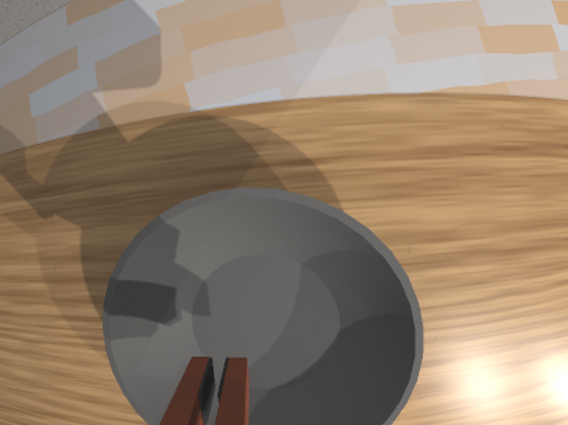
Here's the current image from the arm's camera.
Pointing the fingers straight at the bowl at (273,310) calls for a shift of 0.8 inches right and 0.6 inches up.
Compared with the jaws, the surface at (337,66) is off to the right.
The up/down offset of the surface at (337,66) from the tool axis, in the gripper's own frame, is 4.5 inches up.
